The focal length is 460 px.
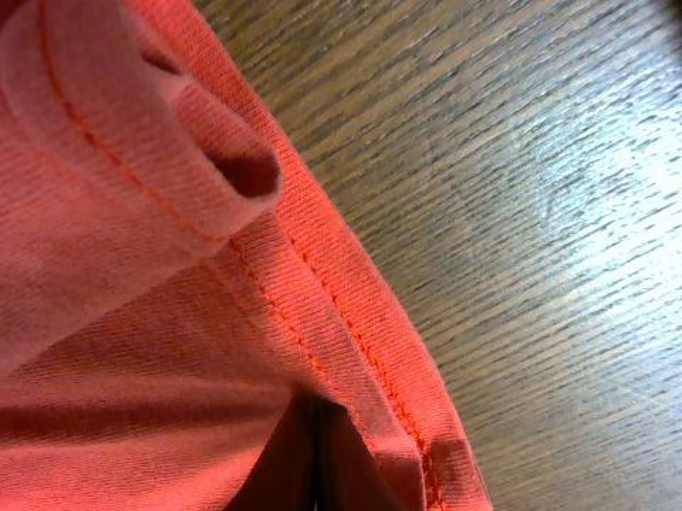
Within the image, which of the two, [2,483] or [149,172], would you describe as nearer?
[149,172]

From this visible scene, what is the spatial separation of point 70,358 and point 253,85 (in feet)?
0.20

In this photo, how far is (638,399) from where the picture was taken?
10.0 centimetres

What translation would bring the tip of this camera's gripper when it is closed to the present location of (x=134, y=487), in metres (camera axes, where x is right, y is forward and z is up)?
(-0.040, 0.005, -0.017)

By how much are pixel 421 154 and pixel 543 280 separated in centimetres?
3.4

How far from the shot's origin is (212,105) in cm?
6.5

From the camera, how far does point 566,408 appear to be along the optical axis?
0.329 feet

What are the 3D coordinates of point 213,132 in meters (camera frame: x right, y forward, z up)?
(-0.019, 0.067, 0.018)

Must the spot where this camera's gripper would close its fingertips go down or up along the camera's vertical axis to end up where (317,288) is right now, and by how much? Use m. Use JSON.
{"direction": "up", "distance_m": 0.029}

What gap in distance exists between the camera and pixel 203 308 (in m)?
0.08

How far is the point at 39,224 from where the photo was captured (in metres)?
0.07

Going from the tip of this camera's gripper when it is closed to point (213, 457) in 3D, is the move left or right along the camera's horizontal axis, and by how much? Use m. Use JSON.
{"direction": "left", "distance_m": 0.022}

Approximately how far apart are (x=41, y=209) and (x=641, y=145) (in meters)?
0.09

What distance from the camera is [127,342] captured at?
8.4 cm

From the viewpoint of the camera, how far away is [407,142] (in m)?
0.07

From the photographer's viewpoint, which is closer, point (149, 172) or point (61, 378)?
point (149, 172)

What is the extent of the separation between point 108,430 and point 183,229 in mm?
51

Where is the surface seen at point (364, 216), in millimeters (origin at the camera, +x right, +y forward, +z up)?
(4, 77, 6)

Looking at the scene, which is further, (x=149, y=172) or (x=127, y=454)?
(x=127, y=454)

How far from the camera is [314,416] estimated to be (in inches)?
3.27

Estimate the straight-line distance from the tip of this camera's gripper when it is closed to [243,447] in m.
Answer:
0.02

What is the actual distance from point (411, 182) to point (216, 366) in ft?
0.16

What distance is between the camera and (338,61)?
0.213ft

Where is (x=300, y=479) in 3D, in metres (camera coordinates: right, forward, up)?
(-0.005, 0.062, -0.030)

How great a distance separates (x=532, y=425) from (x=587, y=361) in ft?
0.06
